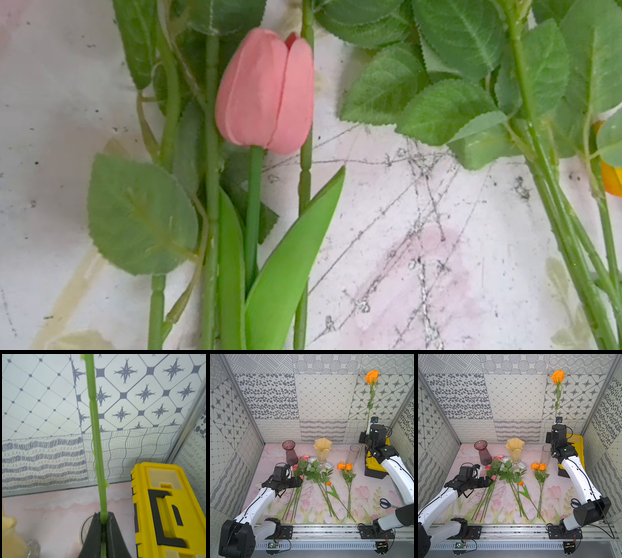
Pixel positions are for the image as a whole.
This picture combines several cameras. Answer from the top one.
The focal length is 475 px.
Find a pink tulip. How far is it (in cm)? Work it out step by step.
Location: (268, 94)
Endpoints: (221, 82), (314, 98)
Apparent size = √((314 − 221)² + (98 − 82)²) = 94 px
Real size ≈ 3.6 cm
Depth = focal length × real size / apparent size = 475 × 3.6 / 94 = 18.2 cm
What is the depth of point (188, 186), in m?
0.186
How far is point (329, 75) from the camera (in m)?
0.224
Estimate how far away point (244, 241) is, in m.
0.188
